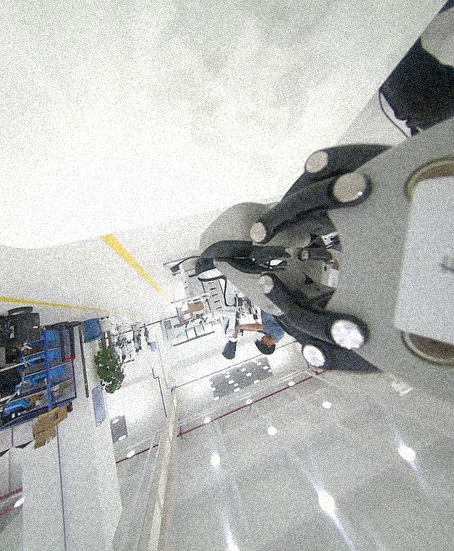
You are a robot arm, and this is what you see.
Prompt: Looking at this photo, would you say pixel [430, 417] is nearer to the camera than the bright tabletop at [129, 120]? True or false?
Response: False

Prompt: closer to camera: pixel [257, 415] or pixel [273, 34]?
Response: Looks like pixel [273, 34].

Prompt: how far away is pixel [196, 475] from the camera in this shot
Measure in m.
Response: Around 4.18m.

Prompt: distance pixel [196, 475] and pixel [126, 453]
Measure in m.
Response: Somewhere around 2.31m.

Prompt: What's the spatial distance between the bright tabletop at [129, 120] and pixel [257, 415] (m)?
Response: Around 6.71m, point to point.

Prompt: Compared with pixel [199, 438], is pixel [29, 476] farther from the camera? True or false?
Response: False

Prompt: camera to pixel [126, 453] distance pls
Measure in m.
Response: Maybe 5.21m.

